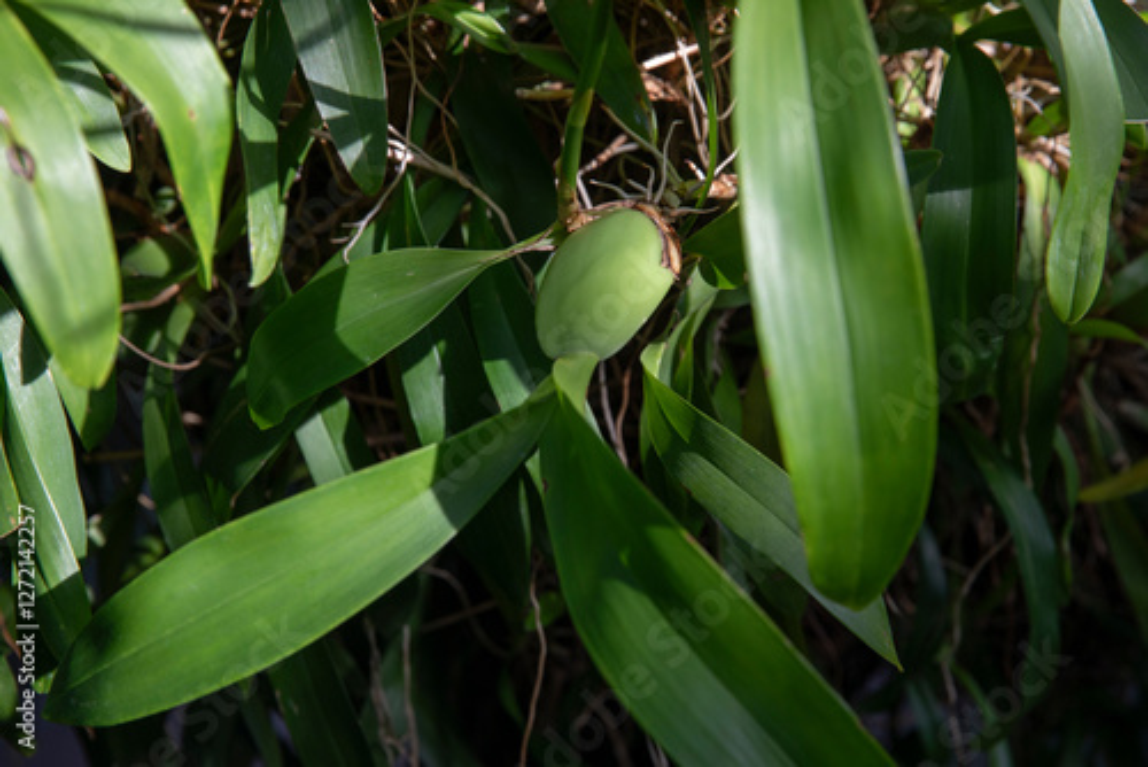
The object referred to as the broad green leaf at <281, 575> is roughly 17.5 centimetres long.
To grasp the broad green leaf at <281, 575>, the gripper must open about 4.1 centimetres.
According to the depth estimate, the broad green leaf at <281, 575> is 40.5 centimetres from the camera.
